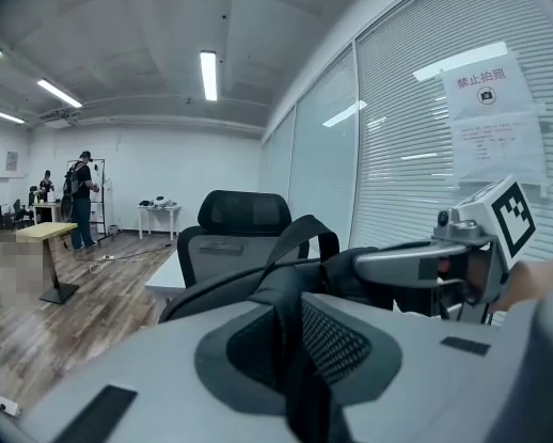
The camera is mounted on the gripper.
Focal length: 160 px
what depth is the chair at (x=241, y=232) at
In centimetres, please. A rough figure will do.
It's about 64cm away.
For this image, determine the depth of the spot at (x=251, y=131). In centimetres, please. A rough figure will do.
About 345cm.
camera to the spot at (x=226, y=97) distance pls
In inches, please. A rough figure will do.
108in from the camera.
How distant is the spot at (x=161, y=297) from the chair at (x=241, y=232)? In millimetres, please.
449mm
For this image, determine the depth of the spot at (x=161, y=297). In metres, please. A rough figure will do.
About 0.58m from the camera.
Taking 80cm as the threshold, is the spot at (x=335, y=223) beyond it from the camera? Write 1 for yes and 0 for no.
1
